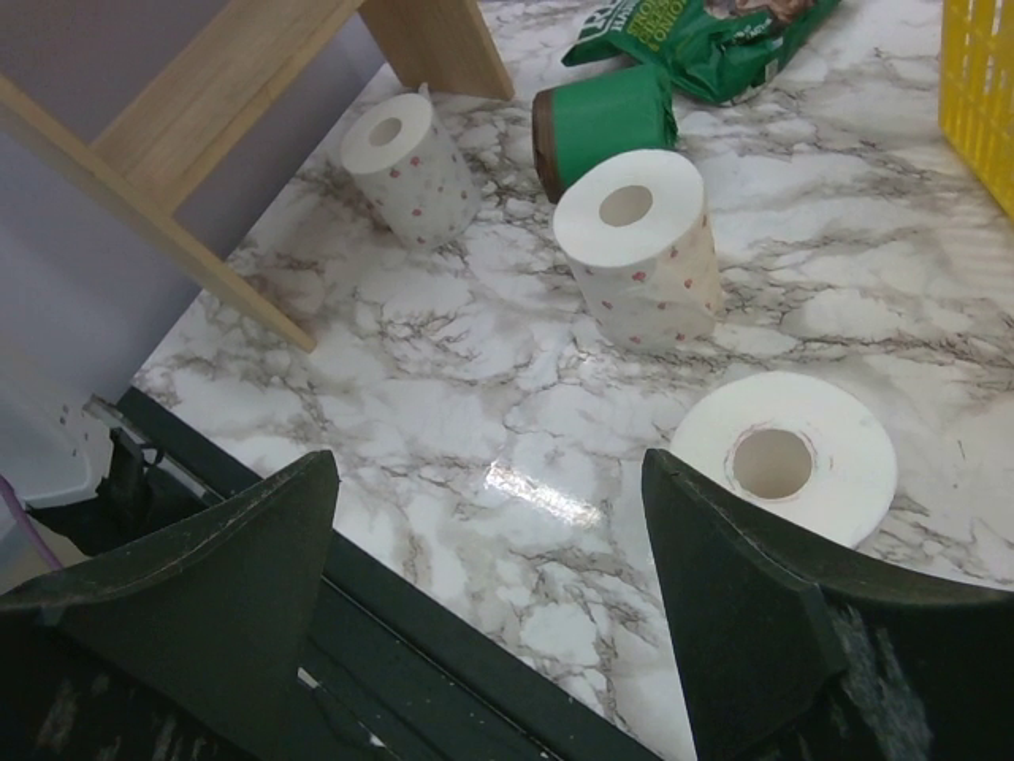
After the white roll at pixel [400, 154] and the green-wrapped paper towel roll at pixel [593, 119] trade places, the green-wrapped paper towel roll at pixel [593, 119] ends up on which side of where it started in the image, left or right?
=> left
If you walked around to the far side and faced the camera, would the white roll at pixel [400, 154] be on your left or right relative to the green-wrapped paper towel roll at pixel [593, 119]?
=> right
